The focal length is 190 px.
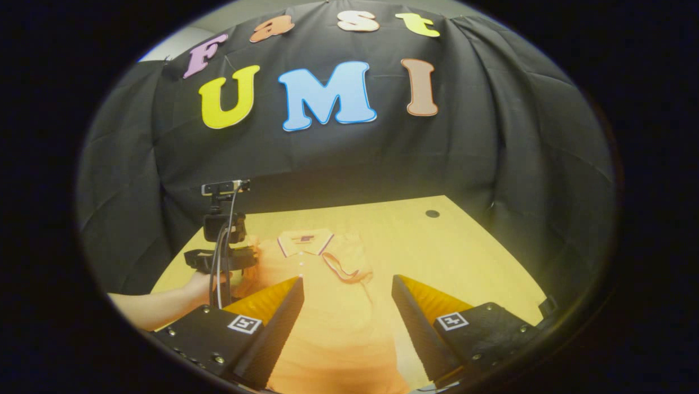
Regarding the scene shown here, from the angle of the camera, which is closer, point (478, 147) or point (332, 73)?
point (332, 73)

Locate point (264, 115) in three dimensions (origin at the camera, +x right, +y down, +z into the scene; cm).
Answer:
(-32.5, -35.6, 57.2)

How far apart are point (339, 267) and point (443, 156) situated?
627mm

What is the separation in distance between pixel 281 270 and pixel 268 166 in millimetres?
452

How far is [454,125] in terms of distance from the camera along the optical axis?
0.59m

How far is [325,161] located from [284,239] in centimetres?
34.5

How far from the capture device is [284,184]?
678 millimetres

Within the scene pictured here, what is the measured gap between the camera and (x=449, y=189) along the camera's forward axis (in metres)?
0.71

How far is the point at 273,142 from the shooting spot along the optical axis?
2.015 feet

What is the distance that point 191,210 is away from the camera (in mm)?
648

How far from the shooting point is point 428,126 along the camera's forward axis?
1.999ft

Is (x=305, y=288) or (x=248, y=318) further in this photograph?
(x=305, y=288)

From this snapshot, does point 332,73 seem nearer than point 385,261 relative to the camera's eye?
No

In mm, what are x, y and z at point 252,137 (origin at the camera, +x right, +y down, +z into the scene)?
(-377, -268, 599)

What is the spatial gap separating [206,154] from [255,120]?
0.29m

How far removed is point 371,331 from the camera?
23.8cm

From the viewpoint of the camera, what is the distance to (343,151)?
2.111 ft

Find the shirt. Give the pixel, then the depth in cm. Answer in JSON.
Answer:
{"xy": [329, 310], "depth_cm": 28.8}
